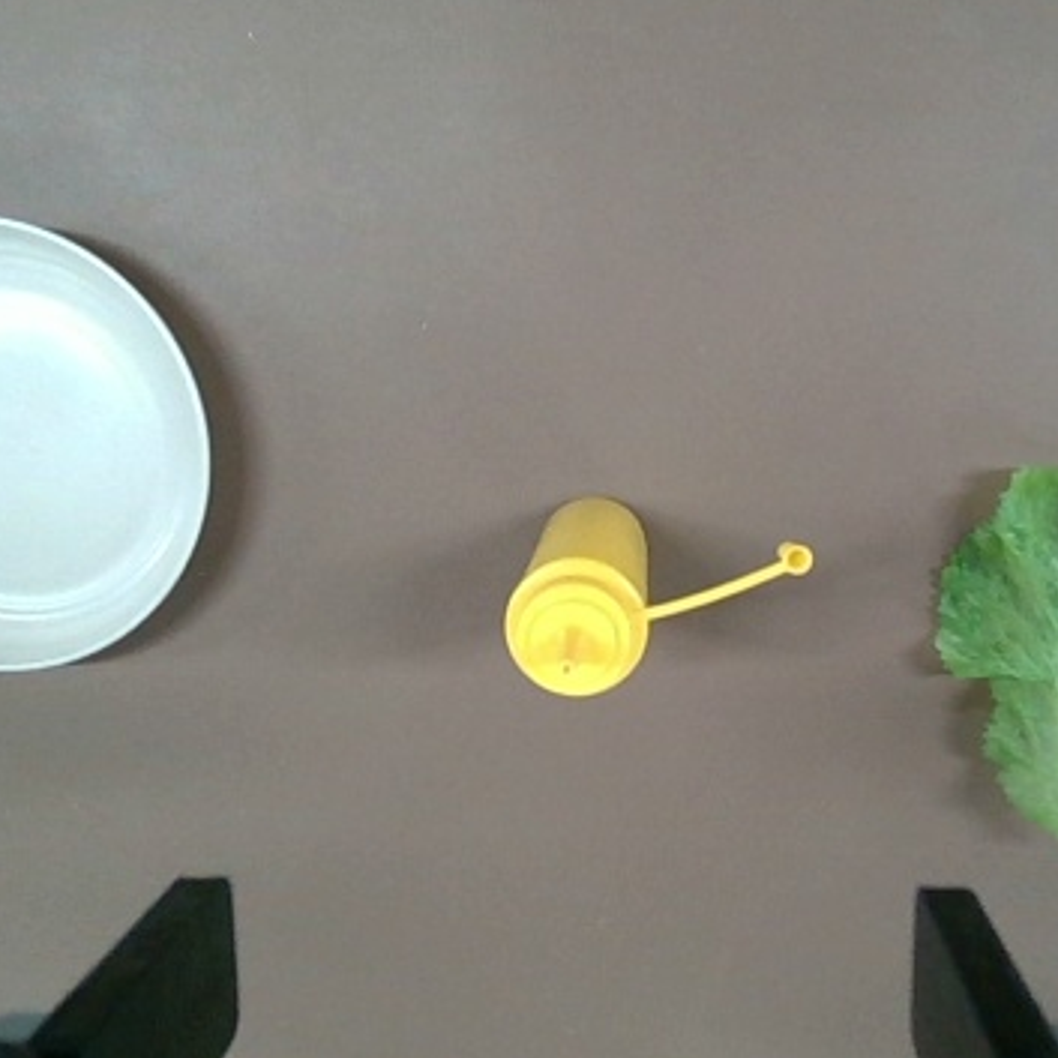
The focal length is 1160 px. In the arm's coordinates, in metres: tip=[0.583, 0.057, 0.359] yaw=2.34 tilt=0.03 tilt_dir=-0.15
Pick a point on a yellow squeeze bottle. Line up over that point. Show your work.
Yellow squeeze bottle: at (576, 612)
Where the gripper would land: (649, 515)
Offset right in the image ≈ -0.020 m
Offset up in the image ≈ -0.009 m
Image right, in the arm's axes = (cos(yaw), sin(yaw)) = (cos(2.34), sin(2.34)) = (-0.696, 0.718)
Image up, in the arm's axes = (-sin(yaw), cos(yaw)) = (-0.718, -0.696)
Move = offset right · image right + offset up · image up = -0.020 · (-0.696, 0.718) + (-0.009) · (-0.718, -0.696) = (0.020, -0.008) m
New position = tip + move = (0.583, 0.057) + (0.020, -0.008) = (0.603, 0.049) m
Distance to move = √(0.020² + (-0.008)²) = 0.022 m
Lined up to begin with (within 0.02 m)? 0.022 ≥ 0.02, so no
